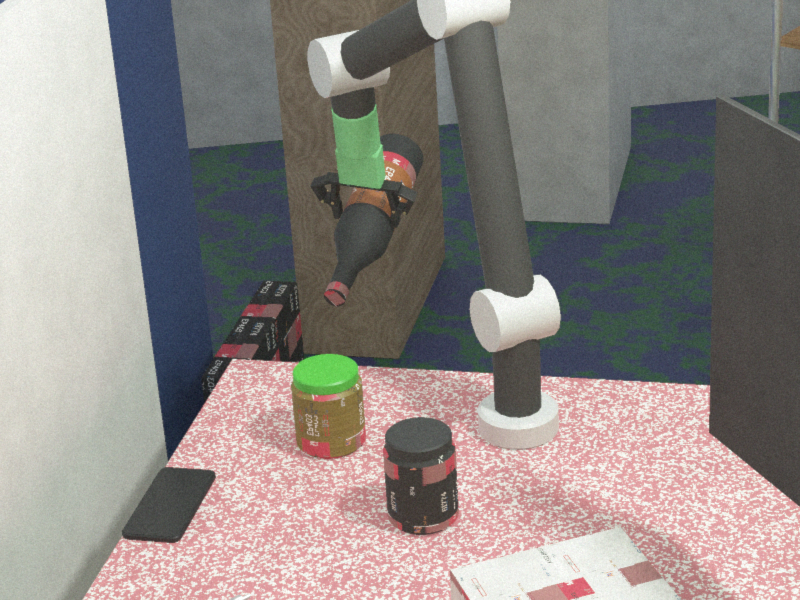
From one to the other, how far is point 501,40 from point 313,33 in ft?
2.717

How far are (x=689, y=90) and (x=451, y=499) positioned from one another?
11.042 ft

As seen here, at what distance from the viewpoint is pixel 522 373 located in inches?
84.15

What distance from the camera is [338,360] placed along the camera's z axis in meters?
2.176

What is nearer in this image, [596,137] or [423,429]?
[423,429]

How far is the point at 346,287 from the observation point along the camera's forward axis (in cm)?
239.0

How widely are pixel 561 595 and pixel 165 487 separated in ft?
1.790

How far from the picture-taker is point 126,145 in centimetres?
321.9

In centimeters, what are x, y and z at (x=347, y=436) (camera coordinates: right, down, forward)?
(-6.3, 16.5, 215.8)

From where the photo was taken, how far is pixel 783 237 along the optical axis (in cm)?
166.8

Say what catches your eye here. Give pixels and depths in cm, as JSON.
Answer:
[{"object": "phone", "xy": [169, 505], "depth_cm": 208.3}, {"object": "bottle", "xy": [370, 217], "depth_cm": 244.4}]

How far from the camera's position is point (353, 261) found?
2.417 metres

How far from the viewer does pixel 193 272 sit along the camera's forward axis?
360.4 centimetres

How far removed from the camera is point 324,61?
7.392 ft

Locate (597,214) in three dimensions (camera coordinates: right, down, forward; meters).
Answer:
(0.491, -0.212, 4.442)

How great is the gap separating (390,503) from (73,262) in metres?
0.500

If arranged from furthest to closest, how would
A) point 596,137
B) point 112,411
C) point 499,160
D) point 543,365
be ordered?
1. point 596,137
2. point 543,365
3. point 112,411
4. point 499,160

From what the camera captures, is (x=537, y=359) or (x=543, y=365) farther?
(x=543, y=365)
